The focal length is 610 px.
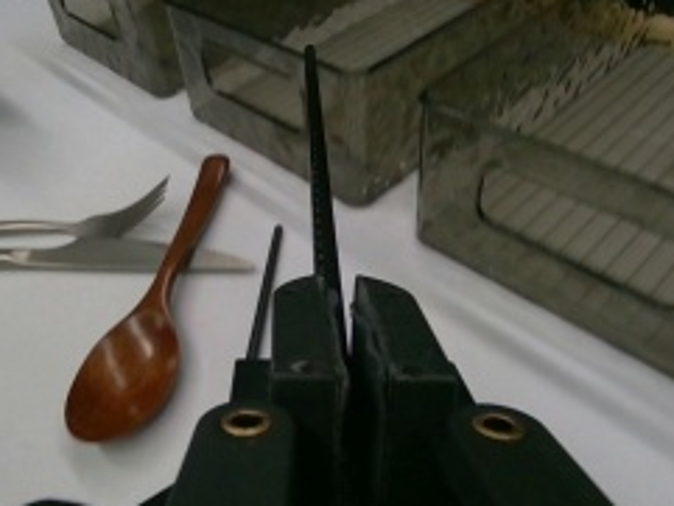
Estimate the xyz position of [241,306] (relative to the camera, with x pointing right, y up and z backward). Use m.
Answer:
(-0.044, -0.024, -0.274)

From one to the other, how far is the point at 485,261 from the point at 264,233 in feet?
0.354

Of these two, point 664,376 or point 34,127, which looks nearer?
point 664,376

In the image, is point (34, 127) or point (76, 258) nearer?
point (76, 258)

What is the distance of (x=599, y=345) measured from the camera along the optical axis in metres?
0.249

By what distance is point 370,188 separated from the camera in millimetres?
314

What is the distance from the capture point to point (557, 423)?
0.226 m

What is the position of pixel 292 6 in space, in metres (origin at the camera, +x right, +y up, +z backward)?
(-0.031, 0.167, -0.419)

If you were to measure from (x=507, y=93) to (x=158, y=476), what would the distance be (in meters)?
0.239

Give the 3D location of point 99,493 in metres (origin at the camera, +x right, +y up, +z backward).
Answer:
(-0.087, -0.088, -0.211)

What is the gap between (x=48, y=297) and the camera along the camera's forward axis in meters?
0.283

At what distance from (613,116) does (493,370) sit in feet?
0.656

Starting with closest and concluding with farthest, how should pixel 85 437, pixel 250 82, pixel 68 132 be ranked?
1. pixel 85 437
2. pixel 250 82
3. pixel 68 132

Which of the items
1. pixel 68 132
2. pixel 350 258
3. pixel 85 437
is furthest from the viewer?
pixel 68 132

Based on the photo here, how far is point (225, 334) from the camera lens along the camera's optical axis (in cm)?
26.3

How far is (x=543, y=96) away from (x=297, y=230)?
0.507 ft

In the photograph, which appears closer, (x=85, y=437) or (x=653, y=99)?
(x=85, y=437)

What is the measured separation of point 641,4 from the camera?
39.9 centimetres

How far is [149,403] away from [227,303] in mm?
64

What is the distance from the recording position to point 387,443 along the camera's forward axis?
7.1cm

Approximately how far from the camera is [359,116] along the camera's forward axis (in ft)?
0.928

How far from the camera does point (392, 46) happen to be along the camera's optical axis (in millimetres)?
444

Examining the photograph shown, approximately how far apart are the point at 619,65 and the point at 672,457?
0.277 m
